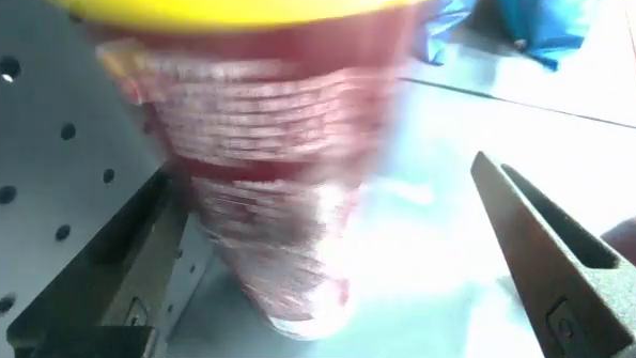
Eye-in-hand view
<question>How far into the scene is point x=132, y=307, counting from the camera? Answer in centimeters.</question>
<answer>7.5 centimeters.</answer>
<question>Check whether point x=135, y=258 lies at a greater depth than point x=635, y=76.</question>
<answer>No.</answer>
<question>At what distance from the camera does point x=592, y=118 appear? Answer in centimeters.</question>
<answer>30.7 centimeters.</answer>
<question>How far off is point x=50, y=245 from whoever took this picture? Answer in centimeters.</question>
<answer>10.4 centimeters.</answer>
